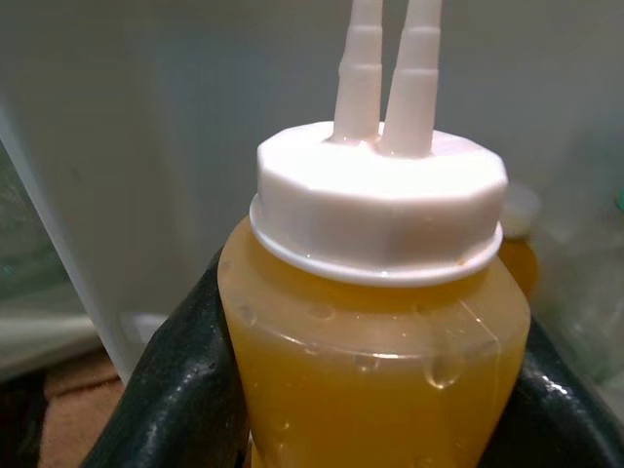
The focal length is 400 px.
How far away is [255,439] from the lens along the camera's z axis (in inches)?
2.53

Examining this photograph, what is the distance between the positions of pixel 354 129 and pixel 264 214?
2.0cm

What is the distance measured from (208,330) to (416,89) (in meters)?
0.048

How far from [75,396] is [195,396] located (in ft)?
1.295

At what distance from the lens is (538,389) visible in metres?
0.058

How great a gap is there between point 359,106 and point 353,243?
0.023 meters

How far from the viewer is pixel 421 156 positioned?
0.060 m

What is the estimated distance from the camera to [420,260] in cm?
5.8

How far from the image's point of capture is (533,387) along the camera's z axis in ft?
0.191

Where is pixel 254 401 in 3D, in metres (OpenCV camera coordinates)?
(-0.009, 0.026, 0.061)

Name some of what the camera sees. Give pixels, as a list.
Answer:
- white twin-nozzle cap [378,219]

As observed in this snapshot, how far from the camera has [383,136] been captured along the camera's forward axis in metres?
0.062

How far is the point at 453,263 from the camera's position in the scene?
61mm

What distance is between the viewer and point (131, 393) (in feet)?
0.185

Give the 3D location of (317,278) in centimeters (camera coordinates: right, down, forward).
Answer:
(0.1, 0.7, 5.9)
